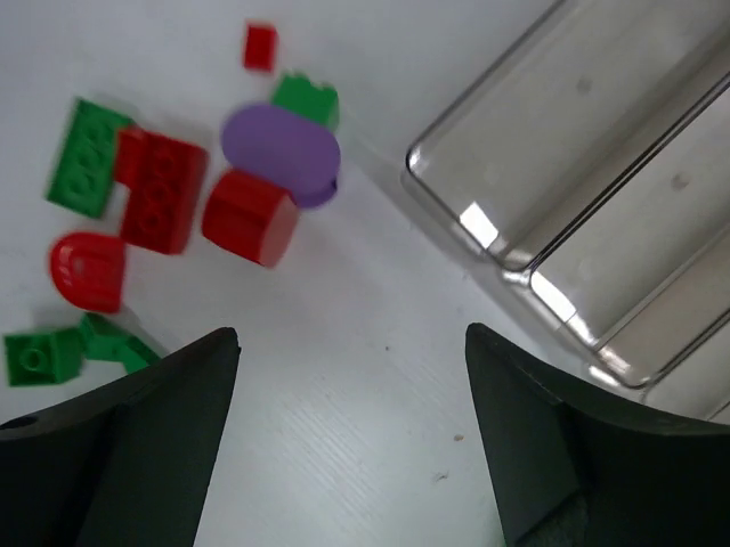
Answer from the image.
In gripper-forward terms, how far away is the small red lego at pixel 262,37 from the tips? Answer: 18 centimetres
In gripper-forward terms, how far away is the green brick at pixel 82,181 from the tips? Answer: 13 centimetres
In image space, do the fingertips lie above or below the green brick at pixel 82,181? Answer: Below
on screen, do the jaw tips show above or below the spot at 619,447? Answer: Above
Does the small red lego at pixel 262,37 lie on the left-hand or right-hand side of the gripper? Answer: Left
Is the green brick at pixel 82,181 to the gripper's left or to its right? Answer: Left
